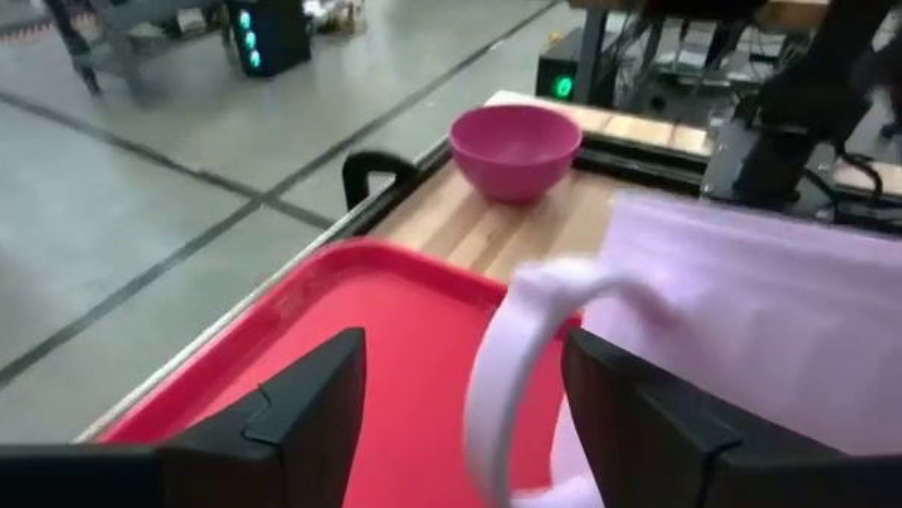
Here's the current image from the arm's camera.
- gripper tip distance to the tray located at <366, 286> (centimeters): 37.1
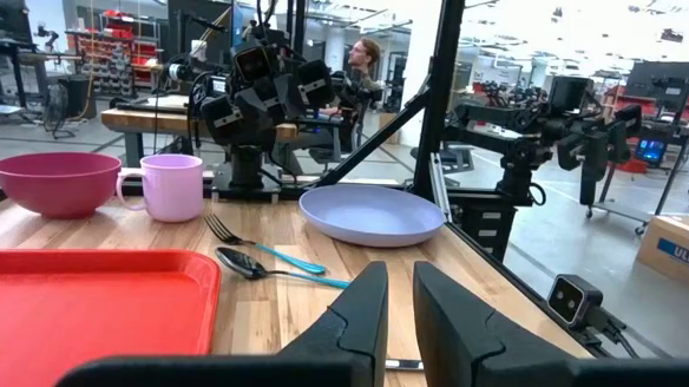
- gripper tip distance to the tray located at <87, 306> (centimeters): 39.4
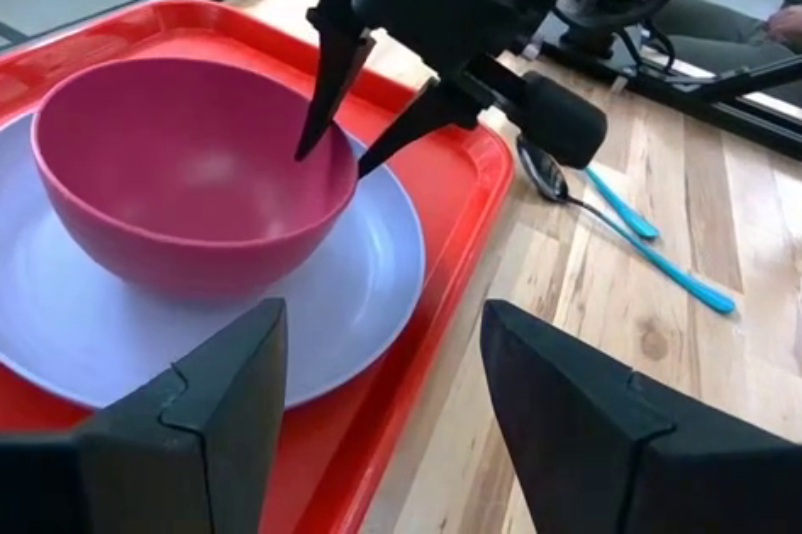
- gripper tip distance to the plate located at <77, 329> (centimeters): 21.3
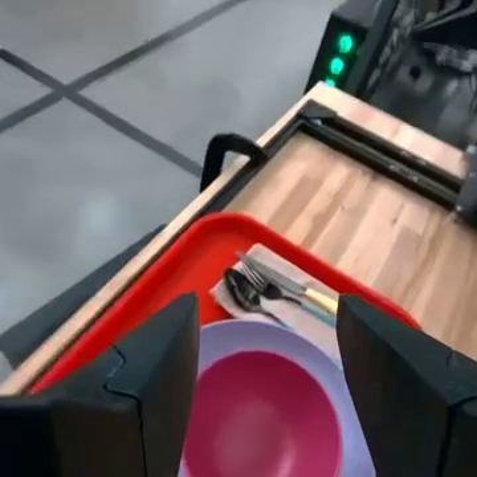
- gripper tip distance to the bowl located at <264, 422> (centimeters): 37.7
